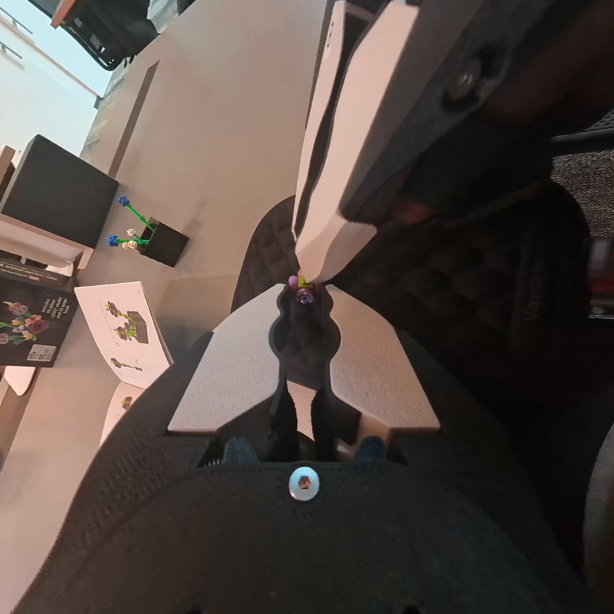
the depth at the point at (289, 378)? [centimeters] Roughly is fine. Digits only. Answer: 15
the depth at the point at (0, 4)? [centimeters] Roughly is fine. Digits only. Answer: 287
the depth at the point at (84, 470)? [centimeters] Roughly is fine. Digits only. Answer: 26
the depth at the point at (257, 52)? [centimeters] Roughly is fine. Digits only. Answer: 30
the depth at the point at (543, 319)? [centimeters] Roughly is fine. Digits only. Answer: 9
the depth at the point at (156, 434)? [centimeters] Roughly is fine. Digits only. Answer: 6
